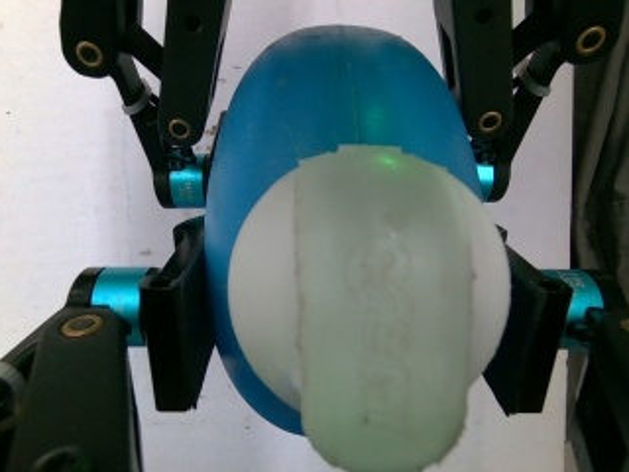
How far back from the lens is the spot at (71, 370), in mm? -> 59
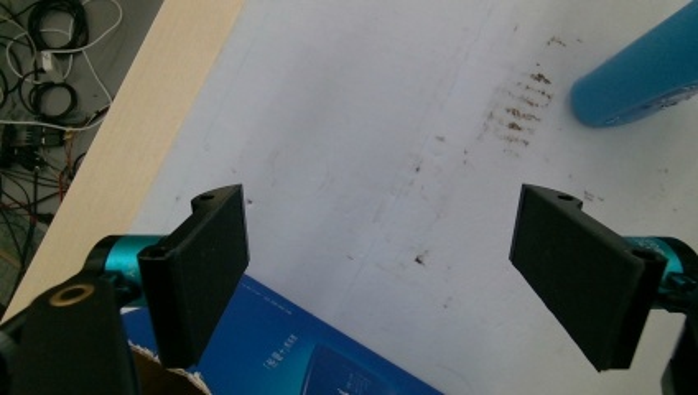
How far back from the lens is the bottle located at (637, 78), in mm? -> 211
